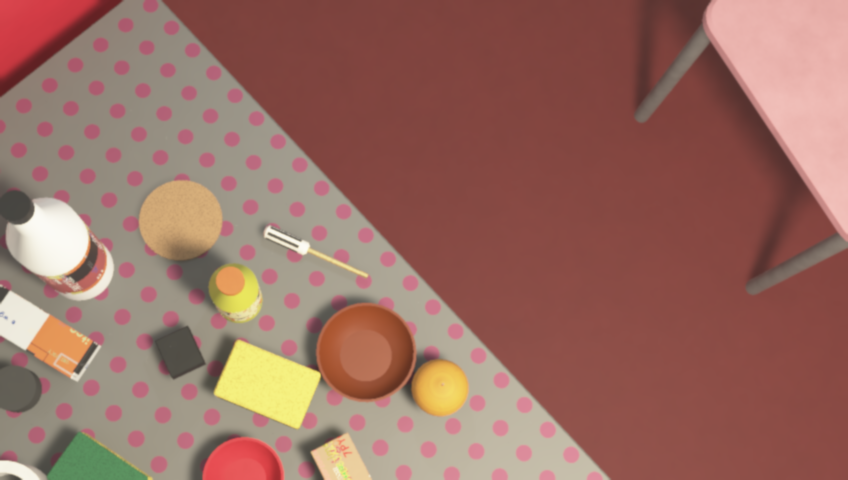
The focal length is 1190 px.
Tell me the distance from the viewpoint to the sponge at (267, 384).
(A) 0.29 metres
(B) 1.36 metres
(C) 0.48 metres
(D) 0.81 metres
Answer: (B)
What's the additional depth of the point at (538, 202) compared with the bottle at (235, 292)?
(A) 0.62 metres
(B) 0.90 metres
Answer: (B)
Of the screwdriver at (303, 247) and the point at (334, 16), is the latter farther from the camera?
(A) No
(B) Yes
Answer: (B)
